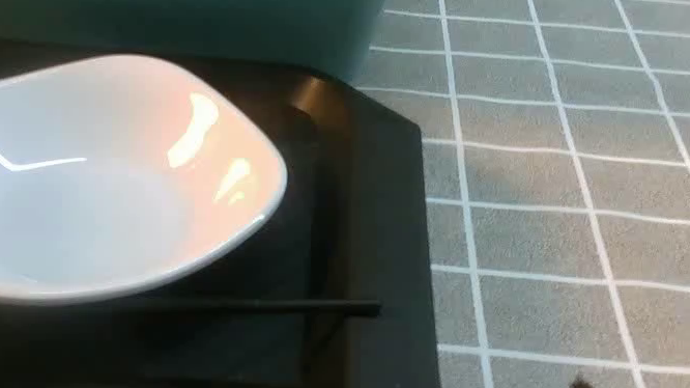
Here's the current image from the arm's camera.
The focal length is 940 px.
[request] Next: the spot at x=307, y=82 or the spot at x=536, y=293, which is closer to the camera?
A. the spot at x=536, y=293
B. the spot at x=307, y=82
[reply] A. the spot at x=536, y=293
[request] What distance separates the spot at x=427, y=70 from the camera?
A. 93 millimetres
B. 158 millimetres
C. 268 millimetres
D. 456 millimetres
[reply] D. 456 millimetres
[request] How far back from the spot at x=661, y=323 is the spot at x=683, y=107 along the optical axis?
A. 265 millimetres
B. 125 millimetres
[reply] B. 125 millimetres
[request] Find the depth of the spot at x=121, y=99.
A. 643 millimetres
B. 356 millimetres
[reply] B. 356 millimetres
